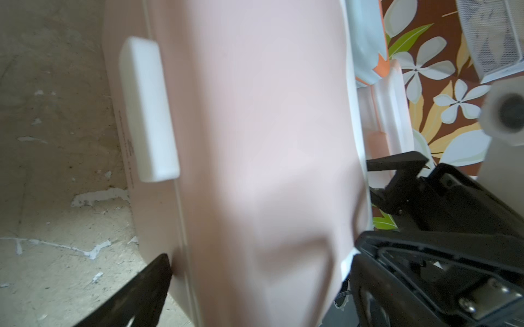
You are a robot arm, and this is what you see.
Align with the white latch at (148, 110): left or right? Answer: left
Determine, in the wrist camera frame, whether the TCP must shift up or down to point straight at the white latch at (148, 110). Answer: up
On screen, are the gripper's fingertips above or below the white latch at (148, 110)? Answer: below
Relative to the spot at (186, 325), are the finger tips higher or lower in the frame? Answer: higher
